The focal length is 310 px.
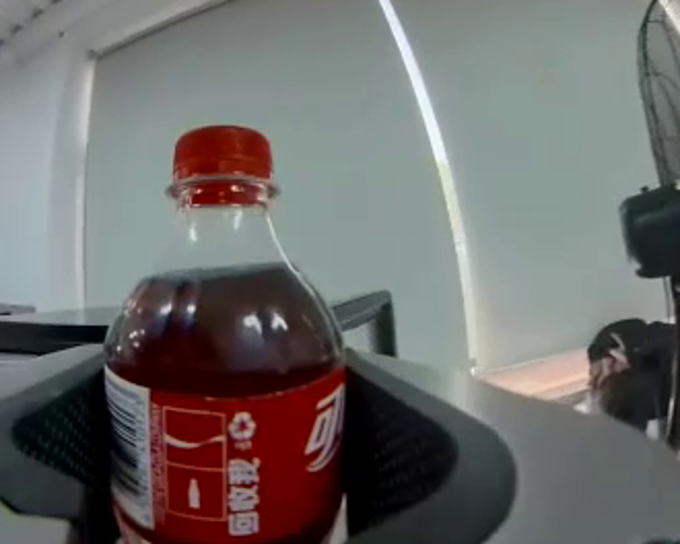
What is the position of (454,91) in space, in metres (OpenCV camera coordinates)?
(0.523, -0.713, 1.203)

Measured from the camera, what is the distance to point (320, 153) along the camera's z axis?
1.228 m

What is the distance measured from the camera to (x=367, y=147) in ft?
4.005

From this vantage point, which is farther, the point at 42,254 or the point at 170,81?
the point at 170,81

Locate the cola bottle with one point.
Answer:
(225, 376)

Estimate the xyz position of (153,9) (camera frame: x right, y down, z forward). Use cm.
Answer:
(-94.7, -144.6, 110.4)

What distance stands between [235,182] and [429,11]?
5.494ft

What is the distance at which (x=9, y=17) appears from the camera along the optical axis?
2.717 feet

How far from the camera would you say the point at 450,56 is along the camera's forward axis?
1.196 m

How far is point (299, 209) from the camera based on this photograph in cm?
124.0

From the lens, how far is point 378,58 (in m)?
1.205

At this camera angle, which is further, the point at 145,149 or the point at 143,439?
the point at 145,149

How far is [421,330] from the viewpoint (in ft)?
4.068

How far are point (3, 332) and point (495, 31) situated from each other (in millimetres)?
1851

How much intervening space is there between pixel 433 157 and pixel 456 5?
80.3 cm

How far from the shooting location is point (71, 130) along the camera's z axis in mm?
1164

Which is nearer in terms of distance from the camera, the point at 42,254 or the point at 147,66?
the point at 42,254

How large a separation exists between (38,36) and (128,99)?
38.29 inches
